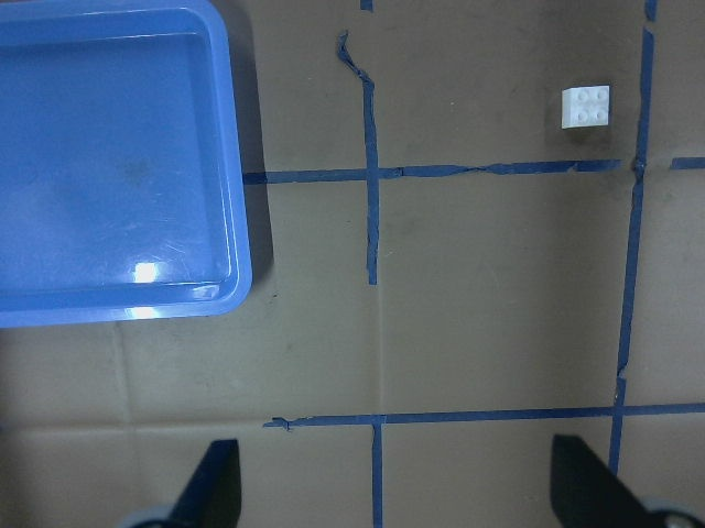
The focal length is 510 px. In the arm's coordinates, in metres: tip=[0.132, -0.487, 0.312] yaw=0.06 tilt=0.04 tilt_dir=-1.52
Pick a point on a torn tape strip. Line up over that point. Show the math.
Torn tape strip: at (368, 87)
Spot straight below the gripper: (368, 275)
Offset right in the picture ~ 0.003 m
Offset up in the picture ~ 0.166 m
Picture right, in the arm's axes = (cos(yaw), sin(yaw)) = (cos(0.06), sin(0.06)) = (0.998, 0.060)
Picture up, in the arm's axes = (-sin(yaw), cos(yaw)) = (-0.060, 0.998)
Move = offset right * picture right + offset up * picture up = 0.003 * (0.998, 0.060) + 0.166 * (-0.060, 0.998) = (-0.007, 0.166) m
New position = tip + move = (0.132, -0.487) + (-0.007, 0.166) = (0.125, -0.321) m
Distance to move = sqrt((-0.007)**2 + 0.166**2) = 0.166 m
Lined up before the move (within 0.02 m)? 0.166 >= 0.02, so no
